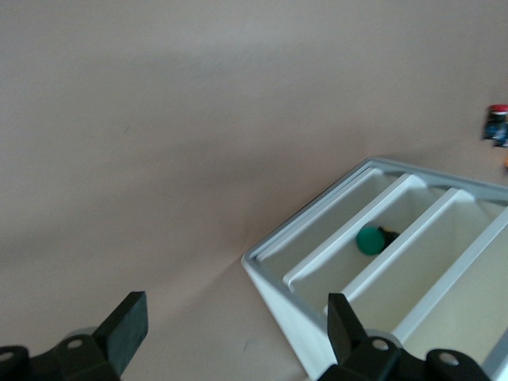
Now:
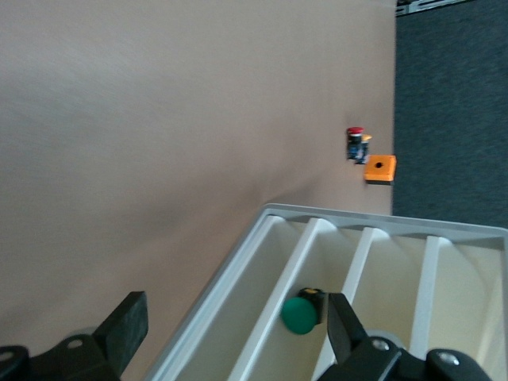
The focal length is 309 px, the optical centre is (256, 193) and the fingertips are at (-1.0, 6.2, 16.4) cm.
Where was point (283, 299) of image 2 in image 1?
[360, 226]
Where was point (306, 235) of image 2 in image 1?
[394, 185]
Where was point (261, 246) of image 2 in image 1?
[356, 188]
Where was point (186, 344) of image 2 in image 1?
[281, 237]
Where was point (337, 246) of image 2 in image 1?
[425, 202]
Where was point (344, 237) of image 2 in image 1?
[432, 194]
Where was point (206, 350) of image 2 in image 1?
[295, 246]
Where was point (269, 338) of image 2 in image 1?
[342, 249]
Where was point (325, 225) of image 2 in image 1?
[415, 180]
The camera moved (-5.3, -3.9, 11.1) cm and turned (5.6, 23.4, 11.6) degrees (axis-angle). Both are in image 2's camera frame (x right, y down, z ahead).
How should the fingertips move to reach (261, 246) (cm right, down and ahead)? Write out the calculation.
Same point in image 1: (356, 188)
Lens distortion: small
Corrected for the turn = (356, 188) rotated by (-5.6, -23.4, -11.6) degrees = (227, 211)
Disparity in y = 211 - 246 = -35 px
Pixels from centre = 211 - 193 = 18 px
Depth = (focal length * move down - pixels from centre * move ahead) / disparity = (309 * (-3.9) - 18 * 11.1) / (-35) = (-1205.1 - 199.8) / (-35) = -1404.9 / (-35) = 40.1 cm
Right of the camera = (x - centre x) * depth / focal length = (261 - 256) * 40.1 / 309 = 0.6 cm
Down from the camera = (y - centre y) * depth / focal length = (246 - 193) * 40.1 / 309 = 6.9 cm
From the fingertips = (right, down, depth) - fingertips = (0.6, 6.9, 40.1) - (-1.0, 6.2, 16.4) = (1.6, 0.7, 23.7) cm
Is that point where the fingertips would close? no
